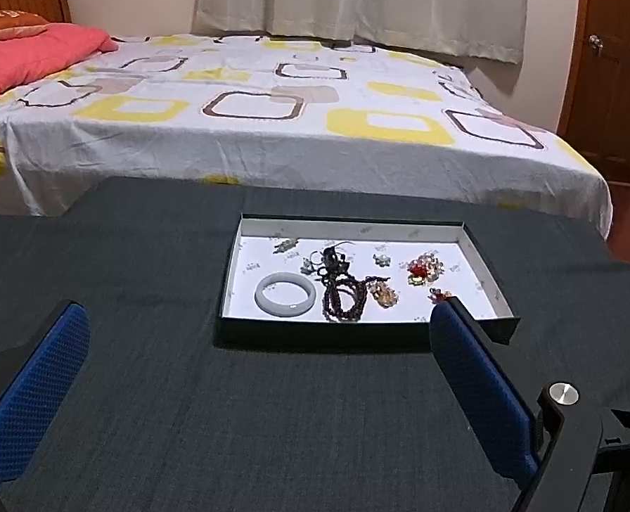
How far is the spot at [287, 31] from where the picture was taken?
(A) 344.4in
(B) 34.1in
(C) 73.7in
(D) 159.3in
C
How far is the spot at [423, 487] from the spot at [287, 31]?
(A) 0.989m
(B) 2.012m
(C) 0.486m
B
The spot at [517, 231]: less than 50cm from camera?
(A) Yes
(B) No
B
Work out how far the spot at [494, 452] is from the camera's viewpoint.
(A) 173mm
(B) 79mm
B
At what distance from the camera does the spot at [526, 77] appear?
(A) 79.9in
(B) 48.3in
A
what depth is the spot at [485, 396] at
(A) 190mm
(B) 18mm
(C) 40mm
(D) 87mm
D
